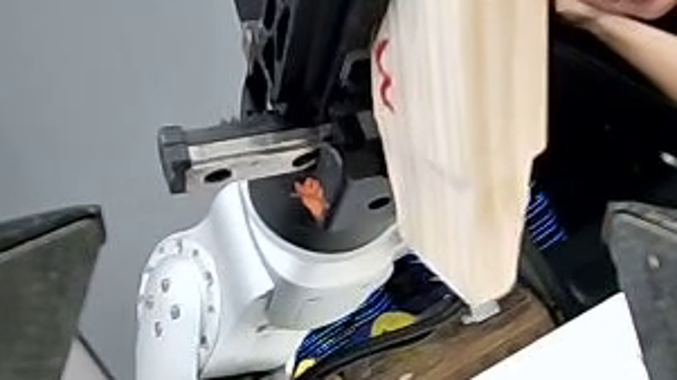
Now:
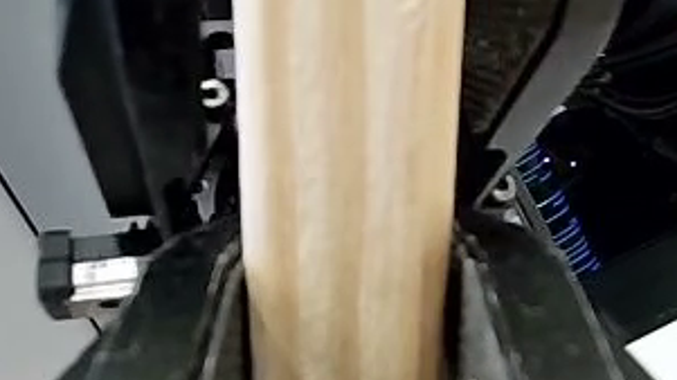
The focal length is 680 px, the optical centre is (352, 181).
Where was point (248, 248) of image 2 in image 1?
moved
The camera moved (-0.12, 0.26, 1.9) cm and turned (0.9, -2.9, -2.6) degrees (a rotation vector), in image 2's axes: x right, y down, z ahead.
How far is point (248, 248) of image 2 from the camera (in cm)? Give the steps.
Match in image 1: it moved, so can't triangulate
Depth by eye ≈ 7.7 cm
